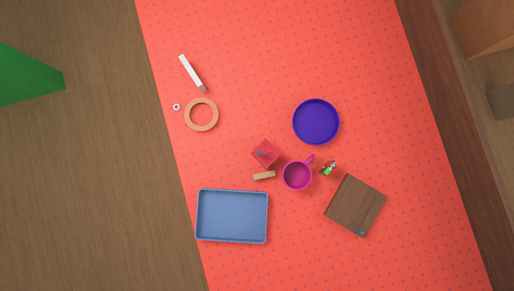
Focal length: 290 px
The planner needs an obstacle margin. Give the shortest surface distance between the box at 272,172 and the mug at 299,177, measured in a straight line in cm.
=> 1.7 cm
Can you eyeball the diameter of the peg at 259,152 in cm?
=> 1.4 cm
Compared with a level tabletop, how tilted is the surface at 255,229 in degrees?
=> 0°
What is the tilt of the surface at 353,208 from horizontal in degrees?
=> 0°
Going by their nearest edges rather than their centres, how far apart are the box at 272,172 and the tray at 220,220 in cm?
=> 3.4 cm
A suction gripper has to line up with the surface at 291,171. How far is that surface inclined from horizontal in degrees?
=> 0°
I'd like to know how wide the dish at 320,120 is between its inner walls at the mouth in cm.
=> 14.1 cm
